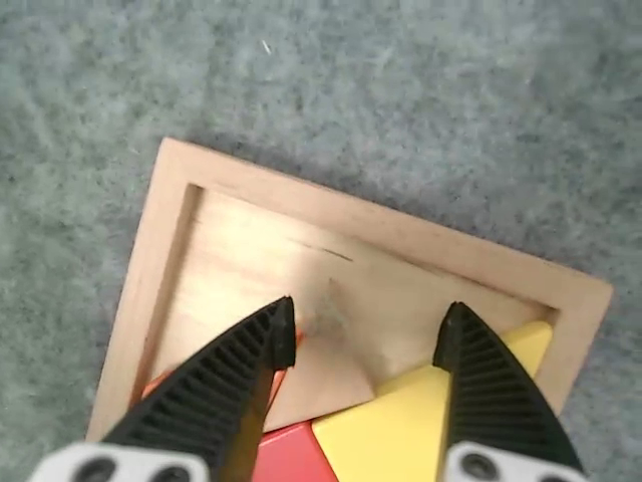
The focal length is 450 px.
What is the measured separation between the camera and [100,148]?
15.8cm

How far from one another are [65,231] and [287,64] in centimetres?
10.1

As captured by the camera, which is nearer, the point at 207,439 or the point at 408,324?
the point at 207,439

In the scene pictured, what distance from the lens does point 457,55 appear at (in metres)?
0.132

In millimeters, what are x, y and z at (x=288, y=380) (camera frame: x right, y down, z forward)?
(-9, 46, 146)

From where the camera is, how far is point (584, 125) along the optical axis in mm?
128

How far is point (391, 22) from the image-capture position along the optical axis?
134 millimetres

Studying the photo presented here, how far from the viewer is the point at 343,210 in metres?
0.137

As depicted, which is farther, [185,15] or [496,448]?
[185,15]

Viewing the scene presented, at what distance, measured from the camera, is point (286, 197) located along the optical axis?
0.139 meters

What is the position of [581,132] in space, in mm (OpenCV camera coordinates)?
(74, -29, 128)

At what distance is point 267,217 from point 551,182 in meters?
0.085

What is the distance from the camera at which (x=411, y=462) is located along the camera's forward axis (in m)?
0.140

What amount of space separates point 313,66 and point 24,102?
10.5 centimetres

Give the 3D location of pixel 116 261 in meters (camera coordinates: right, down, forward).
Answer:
(-0.072, 0.009, 0.164)

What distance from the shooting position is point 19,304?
0.583 ft

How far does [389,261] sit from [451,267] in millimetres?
19

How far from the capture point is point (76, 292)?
17.1 centimetres

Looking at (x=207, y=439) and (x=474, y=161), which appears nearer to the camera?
(x=207, y=439)

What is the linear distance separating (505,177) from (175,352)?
4.77 inches
